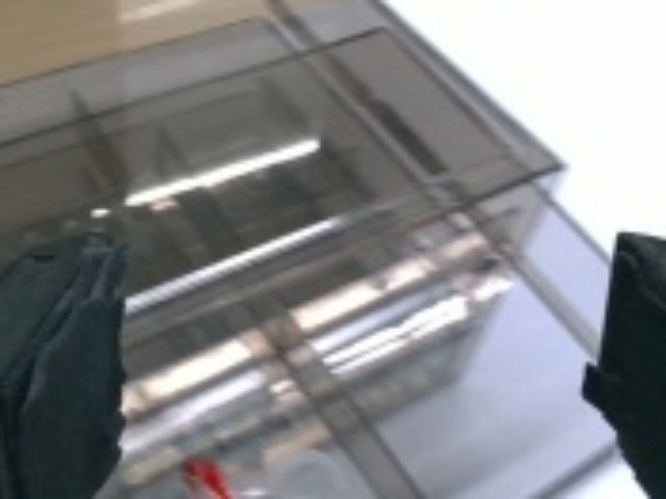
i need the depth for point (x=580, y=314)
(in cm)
I'd estimate 21.1 cm.
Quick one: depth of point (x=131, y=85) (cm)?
Point (x=131, y=85) sits about 27.0 cm away.
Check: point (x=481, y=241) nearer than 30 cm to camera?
Yep
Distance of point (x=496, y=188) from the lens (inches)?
Roughly 8.0 in.
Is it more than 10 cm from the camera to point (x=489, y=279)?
Yep
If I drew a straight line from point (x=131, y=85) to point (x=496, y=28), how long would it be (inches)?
That's roughly 8.8 in.
